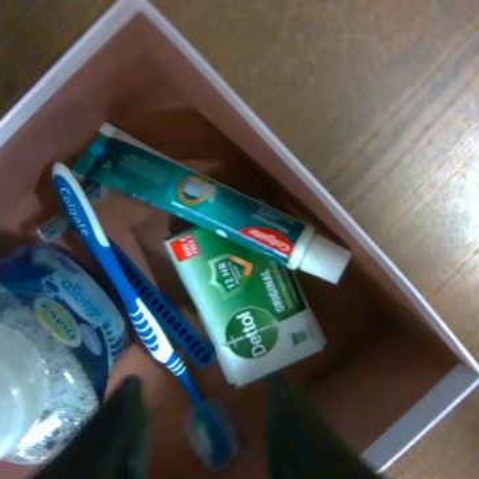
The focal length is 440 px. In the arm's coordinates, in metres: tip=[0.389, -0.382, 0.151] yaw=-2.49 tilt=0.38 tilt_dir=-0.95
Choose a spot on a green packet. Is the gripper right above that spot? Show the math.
Green packet: pixel (266, 334)
Spot straight below the gripper: (203, 288)
Error right in the image ≈ 0.032 m
Error up in the image ≈ -0.023 m
Image right, in the arm's axes = (cos(yaw), sin(yaw)) = (cos(-2.49), sin(-2.49)) = (-0.795, -0.606)
Image up, in the arm's axes = (-sin(yaw), cos(yaw)) = (0.606, -0.795)
Move = error right × image right + error up × image up = 0.032 × (-0.795, -0.606) + (-0.023) × (0.606, -0.795) = (-0.039, -0.001) m
Goal = tip + move = (0.389, -0.382) + (-0.039, -0.001) = (0.350, -0.383) m
Distance to move = √((-0.039)² + (-0.001)²) = 0.039 m
Lined up (within 0.02 m)? 0.039 ≥ 0.02, so no
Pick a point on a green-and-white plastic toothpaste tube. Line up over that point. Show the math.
Green-and-white plastic toothpaste tube: pixel (120, 163)
Spot straight below the gripper: (203, 288)
Error right in the image ≈ -0.043 m
Error up in the image ≈ 0.063 m
Image right, in the arm's axes = (cos(yaw), sin(yaw)) = (cos(-2.49), sin(-2.49)) = (-0.795, -0.606)
Image up, in the arm's axes = (-sin(yaw), cos(yaw)) = (0.606, -0.795)
Move = error right × image right + error up × image up = -0.043 × (-0.795, -0.606) + 0.063 × (0.606, -0.795) = (0.072, -0.024) m
Goal = tip + move = (0.389, -0.382) + (0.072, -0.024) = (0.461, -0.406) m
Distance to move = √(0.072² + (-0.024)²) = 0.076 m
Lined up to begin with (within 0.02 m)? 0.076 ≥ 0.02, so no
